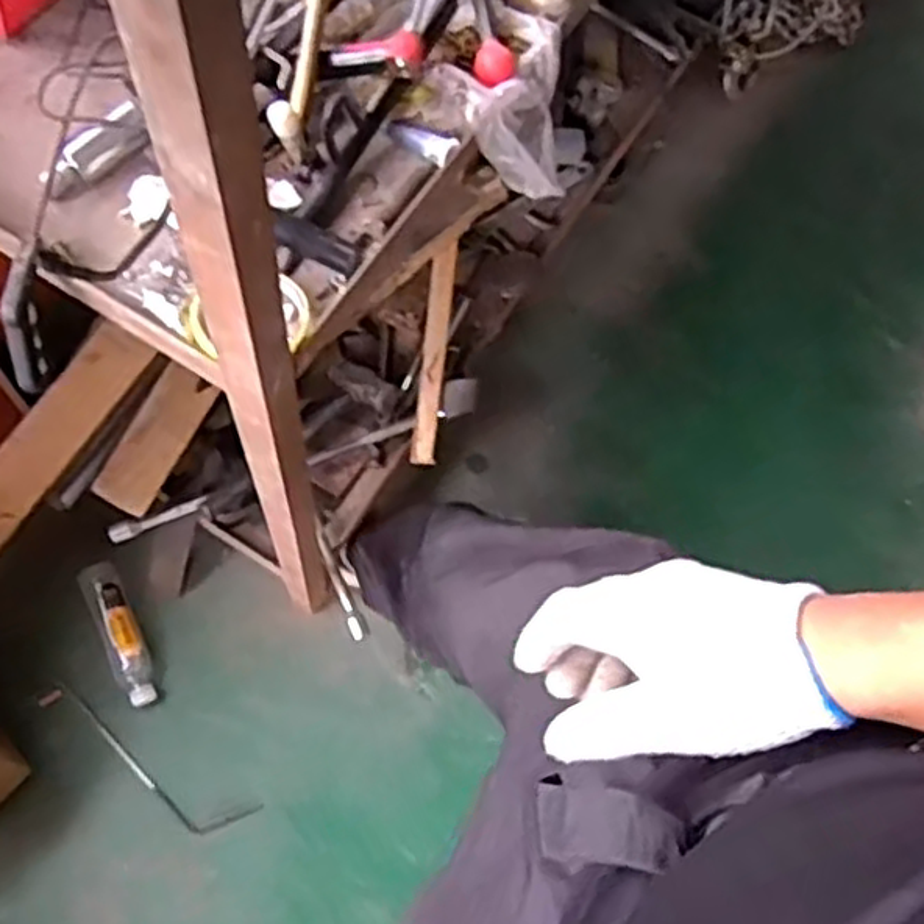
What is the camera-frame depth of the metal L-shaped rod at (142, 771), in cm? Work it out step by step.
Edge pixels: (54, 691), (254, 814)
Actual size across the line of sight ≈ 32.8 cm
Size in the image = sqrt((254 - 54)^2 + (814 - 691)^2) = 235 px
Focal length ≈ 940 px
Distance = focal length * actual size / size in the image = 940 * 32.8 / 235 = 131.2 cm
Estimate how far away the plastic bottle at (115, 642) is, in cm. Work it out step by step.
Edge pixels: (93, 564), (148, 707)
Actual size across the line of sight ≈ 21.9 cm
Size in the image = sqrt((148 - 93)^2 + (707 - 564)^2) = 153 px
Distance = focal length * actual size / size in the image = 940 * 21.9 / 153 = 134.5 cm
